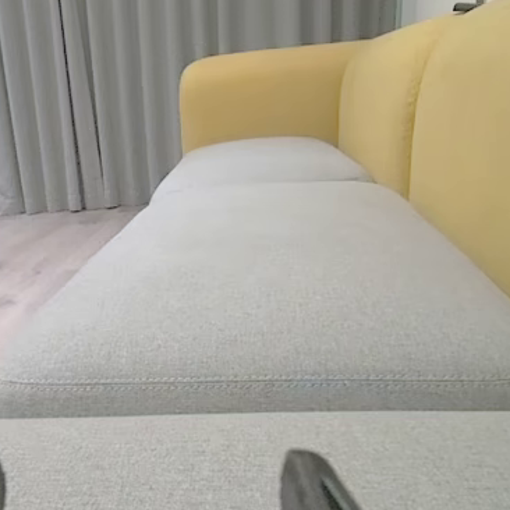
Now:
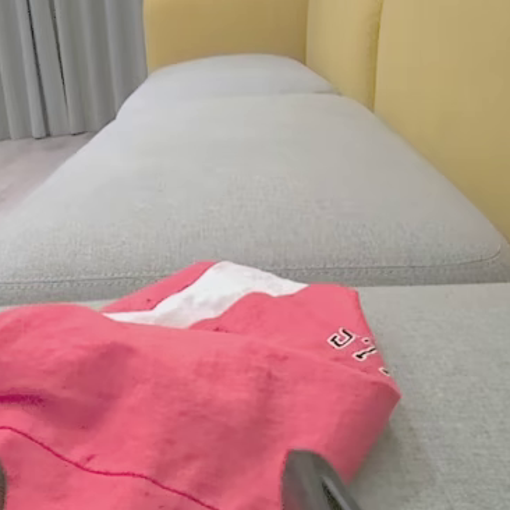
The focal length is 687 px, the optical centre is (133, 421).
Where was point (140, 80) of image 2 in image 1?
[175, 159]
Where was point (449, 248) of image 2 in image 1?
[499, 361]
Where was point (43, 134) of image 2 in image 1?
[80, 208]
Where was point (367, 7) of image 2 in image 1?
[401, 98]
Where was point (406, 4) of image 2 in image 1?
[442, 98]
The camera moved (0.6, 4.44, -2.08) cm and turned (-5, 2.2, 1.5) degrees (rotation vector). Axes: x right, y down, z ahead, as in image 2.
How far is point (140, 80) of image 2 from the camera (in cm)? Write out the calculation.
In image 1: (175, 159)
Lens distortion: small
Corrected for the turn = (175, 159) rotated by (5, -2.2, -1.5) degrees = (142, 88)
Parallax in y = 88 − 80 = 8 px, too small to triangulate
Depth ≈ 342.8 cm
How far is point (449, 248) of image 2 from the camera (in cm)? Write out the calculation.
In image 1: (499, 361)
Lens distortion: small
Corrected for the turn = (499, 361) rotated by (5, -2.2, -1.5) degrees = (467, 293)
Parallax in y = 293 − 248 = 45 px
Pixels from centre = 293 − 421 = -128 px
Depth = (focal length × move down − pixels from centre × move ahead) / parallax = (687 × 4.44 − (-128) × (-2.08)) / 45 = (3050.28 − 266.24) / 45 = 2784.04 / 45 = 61.9 cm
